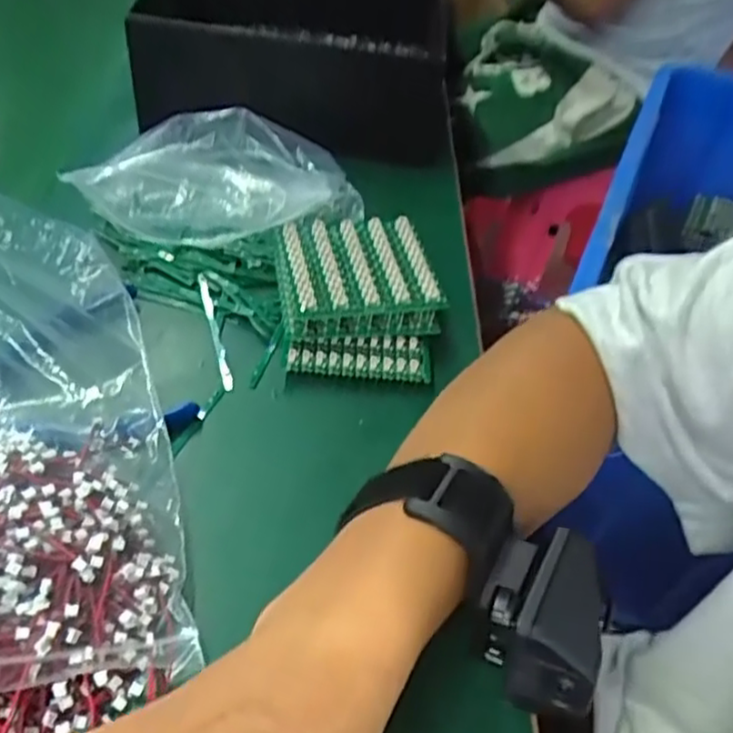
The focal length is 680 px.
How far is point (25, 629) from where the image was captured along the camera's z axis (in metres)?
0.240

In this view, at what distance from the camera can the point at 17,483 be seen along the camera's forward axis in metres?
0.266

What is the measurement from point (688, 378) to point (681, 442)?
0.038 m

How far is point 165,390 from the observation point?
0.365 m

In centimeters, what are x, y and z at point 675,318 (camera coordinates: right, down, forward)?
(13.1, -2.0, 28.7)

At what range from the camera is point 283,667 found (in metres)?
0.186

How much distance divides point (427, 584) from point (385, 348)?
0.632 feet

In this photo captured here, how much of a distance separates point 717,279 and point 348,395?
192 mm

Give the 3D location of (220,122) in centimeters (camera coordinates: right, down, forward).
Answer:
(-9.6, -16.1, 44.8)

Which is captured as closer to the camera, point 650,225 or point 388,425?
point 388,425

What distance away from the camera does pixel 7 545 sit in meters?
0.251

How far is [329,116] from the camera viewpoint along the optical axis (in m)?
0.630

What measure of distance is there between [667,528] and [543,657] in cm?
16.7

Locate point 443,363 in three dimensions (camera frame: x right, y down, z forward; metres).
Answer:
(0.045, -0.002, 0.395)

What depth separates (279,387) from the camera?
37.4cm

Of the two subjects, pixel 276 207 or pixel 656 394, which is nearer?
pixel 656 394

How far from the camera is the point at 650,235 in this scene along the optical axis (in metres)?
0.920

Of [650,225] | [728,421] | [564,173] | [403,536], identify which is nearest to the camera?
[403,536]

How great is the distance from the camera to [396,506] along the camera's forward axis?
0.765 feet

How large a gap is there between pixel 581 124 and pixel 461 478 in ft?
3.586

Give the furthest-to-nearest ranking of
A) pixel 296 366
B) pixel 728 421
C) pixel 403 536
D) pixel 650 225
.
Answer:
pixel 650 225 > pixel 296 366 > pixel 728 421 > pixel 403 536

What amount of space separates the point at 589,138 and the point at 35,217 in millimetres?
1076
